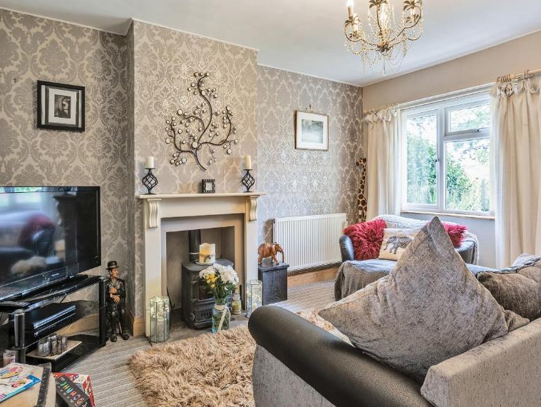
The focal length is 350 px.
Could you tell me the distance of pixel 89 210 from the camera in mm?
2654

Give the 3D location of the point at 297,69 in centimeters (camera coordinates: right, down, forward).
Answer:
(33, -165, 420)

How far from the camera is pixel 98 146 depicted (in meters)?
3.00

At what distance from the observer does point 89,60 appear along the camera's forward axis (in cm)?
291

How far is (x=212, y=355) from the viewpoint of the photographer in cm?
252

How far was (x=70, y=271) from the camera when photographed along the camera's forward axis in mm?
2511

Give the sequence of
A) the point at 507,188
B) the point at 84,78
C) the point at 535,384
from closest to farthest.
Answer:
1. the point at 535,384
2. the point at 84,78
3. the point at 507,188

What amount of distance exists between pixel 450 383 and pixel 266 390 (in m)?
0.88

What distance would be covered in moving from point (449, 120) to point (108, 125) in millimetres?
3699

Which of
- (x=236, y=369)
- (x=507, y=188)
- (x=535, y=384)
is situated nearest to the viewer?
(x=535, y=384)

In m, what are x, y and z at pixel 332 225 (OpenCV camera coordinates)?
(0.82, 0.29, 4.65)

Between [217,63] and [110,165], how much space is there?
1.38 metres

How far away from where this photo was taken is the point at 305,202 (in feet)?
14.7

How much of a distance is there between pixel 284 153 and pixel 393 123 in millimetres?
1507

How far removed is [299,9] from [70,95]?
2020 millimetres

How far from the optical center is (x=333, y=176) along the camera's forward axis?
474 cm

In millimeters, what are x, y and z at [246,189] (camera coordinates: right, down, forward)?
(-244, -147, 3515)

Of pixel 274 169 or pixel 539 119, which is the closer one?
pixel 539 119

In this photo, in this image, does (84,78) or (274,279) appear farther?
(274,279)

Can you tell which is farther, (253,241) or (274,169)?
(274,169)

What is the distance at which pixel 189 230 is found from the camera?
11.2 ft

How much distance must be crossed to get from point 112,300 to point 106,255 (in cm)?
42

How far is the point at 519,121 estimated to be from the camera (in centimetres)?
333
